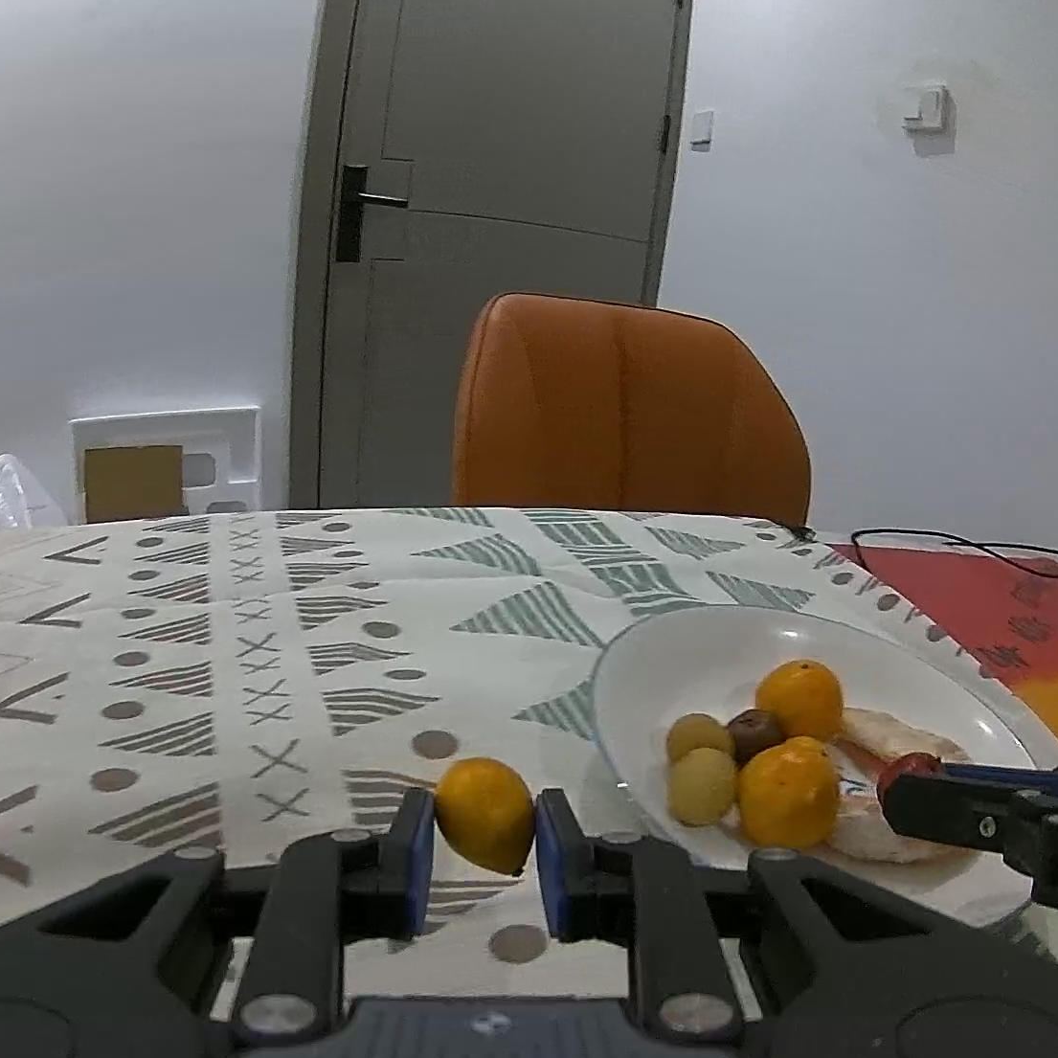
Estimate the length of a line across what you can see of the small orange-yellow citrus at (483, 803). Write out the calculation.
Actual span ≈ 2.3 cm
Opposite edges: (483, 757), (483, 869)
Apparent span = 869 - 757 = 112 px
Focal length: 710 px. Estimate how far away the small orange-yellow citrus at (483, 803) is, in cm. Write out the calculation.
Distance from the camera = focal length · actual span / apparent span = 710 · 2.3 / 112 = 14.6 cm
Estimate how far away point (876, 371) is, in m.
1.017
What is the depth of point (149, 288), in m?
1.327
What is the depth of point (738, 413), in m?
0.815
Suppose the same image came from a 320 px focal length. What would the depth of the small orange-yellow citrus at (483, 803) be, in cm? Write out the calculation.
Distance from the camera = focal length · actual span / apparent span = 320 · 2.3 / 112 = 6.6 cm
